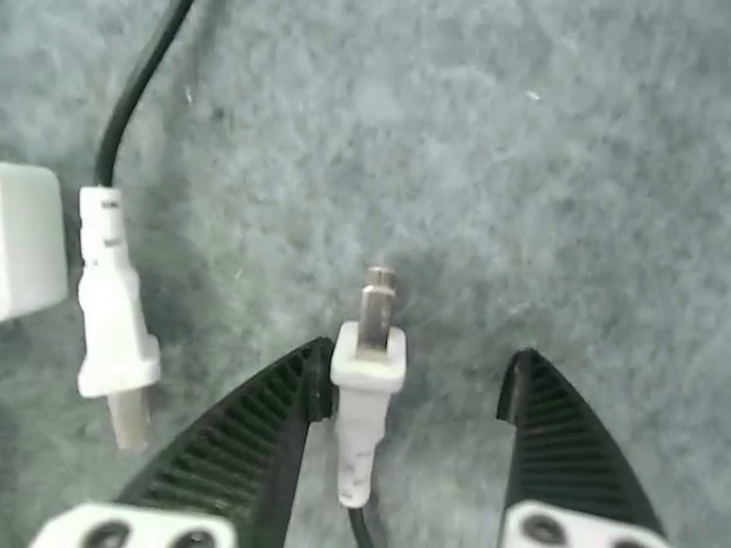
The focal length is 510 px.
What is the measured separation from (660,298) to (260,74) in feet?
0.35

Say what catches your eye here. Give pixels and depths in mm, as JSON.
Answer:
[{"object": "white two-prong plug", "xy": [366, 365], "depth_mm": 102}, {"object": "white outlet block", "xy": [25, 252], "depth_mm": 100}]

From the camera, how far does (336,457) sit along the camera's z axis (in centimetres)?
12.6

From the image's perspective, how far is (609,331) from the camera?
12.3 centimetres

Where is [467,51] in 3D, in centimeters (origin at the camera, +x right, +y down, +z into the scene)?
(2.1, -5.0, 11.7)

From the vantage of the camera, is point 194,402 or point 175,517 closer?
point 175,517

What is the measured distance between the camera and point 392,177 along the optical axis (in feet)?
0.39

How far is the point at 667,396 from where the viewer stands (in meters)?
0.12

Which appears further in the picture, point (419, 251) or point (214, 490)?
point (419, 251)

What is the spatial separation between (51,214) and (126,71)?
0.04m

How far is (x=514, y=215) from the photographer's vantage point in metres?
0.12

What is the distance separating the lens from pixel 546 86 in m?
0.12

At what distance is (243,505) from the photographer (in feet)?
0.26

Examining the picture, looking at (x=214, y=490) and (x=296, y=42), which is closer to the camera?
(x=214, y=490)

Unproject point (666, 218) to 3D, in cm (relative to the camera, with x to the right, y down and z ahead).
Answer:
(6.7, -1.3, 12.0)

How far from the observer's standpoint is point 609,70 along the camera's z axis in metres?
0.12

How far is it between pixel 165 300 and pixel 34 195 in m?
0.03

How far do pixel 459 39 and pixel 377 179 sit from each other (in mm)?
36
